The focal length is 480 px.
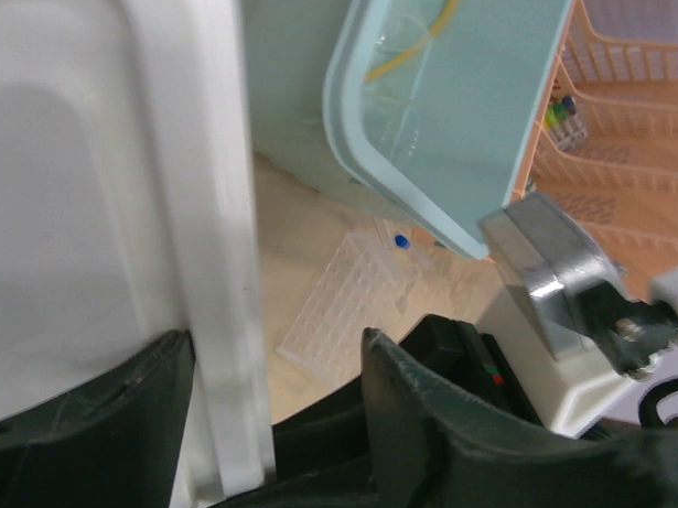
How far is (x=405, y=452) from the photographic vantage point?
9.0 centimetres

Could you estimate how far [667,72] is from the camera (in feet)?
2.272

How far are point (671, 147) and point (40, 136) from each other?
2.656 ft

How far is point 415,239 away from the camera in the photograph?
560 mm

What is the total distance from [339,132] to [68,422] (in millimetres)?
155

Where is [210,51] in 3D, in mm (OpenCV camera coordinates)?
(-26, -40, 93)

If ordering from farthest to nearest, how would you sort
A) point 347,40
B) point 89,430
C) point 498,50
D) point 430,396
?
1. point 498,50
2. point 347,40
3. point 430,396
4. point 89,430

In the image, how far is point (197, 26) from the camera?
0.089m

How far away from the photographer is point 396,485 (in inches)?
3.85

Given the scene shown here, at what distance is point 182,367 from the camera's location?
126mm

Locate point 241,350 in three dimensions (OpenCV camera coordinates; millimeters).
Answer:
(-29, 29, 140)

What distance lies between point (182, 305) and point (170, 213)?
1.19 inches

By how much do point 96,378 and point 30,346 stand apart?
0.052 meters

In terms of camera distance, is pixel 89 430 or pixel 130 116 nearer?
pixel 89 430

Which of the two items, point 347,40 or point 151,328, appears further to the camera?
point 347,40

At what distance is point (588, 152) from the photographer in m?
0.749

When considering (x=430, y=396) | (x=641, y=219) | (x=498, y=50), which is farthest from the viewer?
(x=641, y=219)

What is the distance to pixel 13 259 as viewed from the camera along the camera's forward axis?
114 mm

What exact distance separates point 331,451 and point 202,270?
10.8cm

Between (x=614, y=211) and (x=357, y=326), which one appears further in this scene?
(x=614, y=211)

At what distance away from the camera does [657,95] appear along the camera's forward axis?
71.5 centimetres

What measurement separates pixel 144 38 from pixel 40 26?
0.070ft

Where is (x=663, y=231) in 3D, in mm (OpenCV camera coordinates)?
(446, -30, 687)
